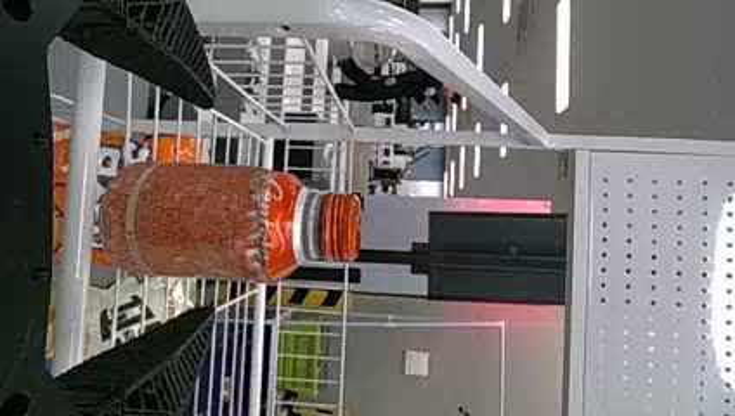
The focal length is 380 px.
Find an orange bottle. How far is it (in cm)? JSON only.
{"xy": [203, 221], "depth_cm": 18.0}
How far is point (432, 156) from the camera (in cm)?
967.0
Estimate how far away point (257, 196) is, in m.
0.183
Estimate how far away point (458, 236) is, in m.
1.382
